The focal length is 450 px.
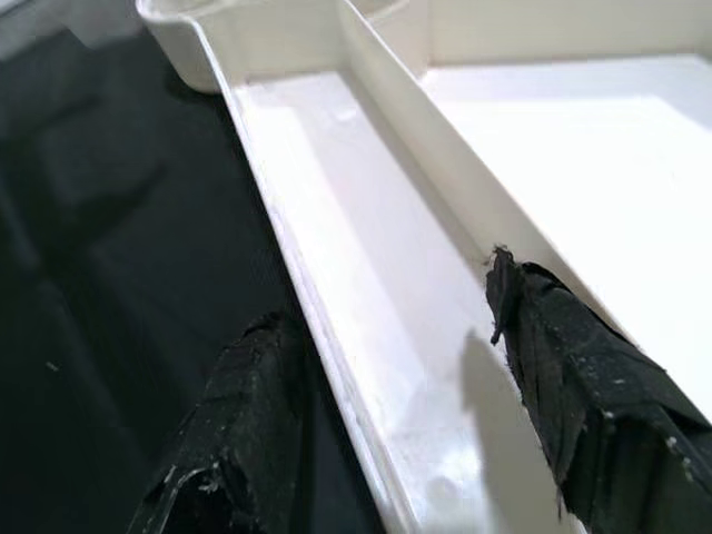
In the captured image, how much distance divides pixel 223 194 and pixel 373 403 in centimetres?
11.1

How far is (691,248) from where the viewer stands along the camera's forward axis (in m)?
0.15

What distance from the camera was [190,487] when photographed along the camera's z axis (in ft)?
0.19

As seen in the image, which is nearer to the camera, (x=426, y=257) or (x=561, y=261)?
(x=561, y=261)

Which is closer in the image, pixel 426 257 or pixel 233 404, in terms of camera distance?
pixel 233 404

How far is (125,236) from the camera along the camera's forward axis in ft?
0.57

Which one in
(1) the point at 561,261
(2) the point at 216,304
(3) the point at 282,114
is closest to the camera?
(1) the point at 561,261

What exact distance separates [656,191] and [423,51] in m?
0.12

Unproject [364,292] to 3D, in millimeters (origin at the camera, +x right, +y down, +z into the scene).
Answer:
(3, 9, 150)

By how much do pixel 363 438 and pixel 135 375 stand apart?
84 millimetres

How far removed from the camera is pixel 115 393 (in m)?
0.14

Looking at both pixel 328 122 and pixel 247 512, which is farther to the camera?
pixel 328 122

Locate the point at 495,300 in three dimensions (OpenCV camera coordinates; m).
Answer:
(0.033, 0.009, 0.109)

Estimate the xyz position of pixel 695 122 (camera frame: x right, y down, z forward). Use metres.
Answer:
(0.141, -0.059, 0.188)

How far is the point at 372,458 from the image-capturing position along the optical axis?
89 mm

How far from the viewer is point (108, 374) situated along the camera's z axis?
0.454 feet

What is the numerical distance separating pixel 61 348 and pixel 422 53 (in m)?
0.20

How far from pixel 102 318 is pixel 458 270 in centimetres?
12.0

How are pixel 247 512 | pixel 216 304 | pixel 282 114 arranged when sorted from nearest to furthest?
pixel 247 512
pixel 216 304
pixel 282 114

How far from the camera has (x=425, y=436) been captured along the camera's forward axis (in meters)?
0.12

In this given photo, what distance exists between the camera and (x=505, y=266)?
0.10m

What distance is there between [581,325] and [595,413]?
17 millimetres

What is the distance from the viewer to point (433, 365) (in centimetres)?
12.9
